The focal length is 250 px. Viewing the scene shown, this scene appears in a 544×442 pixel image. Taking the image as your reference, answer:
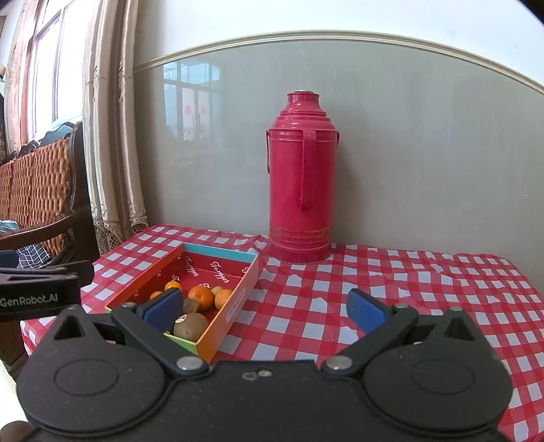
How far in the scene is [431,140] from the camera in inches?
19.67

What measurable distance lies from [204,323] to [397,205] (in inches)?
20.87

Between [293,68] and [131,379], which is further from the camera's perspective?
[293,68]

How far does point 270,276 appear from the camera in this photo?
506 millimetres

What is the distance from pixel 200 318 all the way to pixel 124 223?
1.926ft

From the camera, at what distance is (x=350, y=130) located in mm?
560

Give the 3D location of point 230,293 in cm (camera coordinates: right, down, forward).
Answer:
(-5.7, 10.1, 39.4)

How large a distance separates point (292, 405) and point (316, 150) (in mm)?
462

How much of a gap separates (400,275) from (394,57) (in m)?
0.52

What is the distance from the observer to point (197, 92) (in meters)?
0.64

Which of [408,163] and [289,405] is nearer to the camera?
[289,405]

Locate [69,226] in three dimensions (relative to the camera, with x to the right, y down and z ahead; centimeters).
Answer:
(-67.8, -1.4, 68.4)

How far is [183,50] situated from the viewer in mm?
601

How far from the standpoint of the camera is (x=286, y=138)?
0.47 metres

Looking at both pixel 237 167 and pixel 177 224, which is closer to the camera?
pixel 237 167

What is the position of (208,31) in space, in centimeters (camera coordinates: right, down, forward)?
(-17.0, -59.2, 56.4)

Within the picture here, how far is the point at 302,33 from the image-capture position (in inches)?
19.57

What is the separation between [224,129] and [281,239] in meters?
0.35

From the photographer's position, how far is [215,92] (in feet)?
2.05

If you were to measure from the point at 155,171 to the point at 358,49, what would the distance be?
711mm

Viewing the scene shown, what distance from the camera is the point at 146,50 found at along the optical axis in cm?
63.7

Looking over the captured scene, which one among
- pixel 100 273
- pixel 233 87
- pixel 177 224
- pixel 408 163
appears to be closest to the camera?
pixel 100 273

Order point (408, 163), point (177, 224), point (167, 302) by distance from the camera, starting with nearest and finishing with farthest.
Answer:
point (167, 302)
point (408, 163)
point (177, 224)
